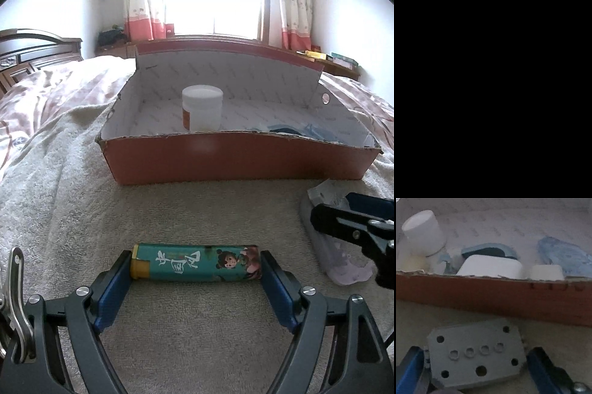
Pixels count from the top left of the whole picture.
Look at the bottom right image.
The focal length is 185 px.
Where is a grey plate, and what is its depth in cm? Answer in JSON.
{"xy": [475, 357], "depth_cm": 11.2}
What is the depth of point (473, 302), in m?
0.133
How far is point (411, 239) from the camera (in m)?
0.190
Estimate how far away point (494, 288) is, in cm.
10.9
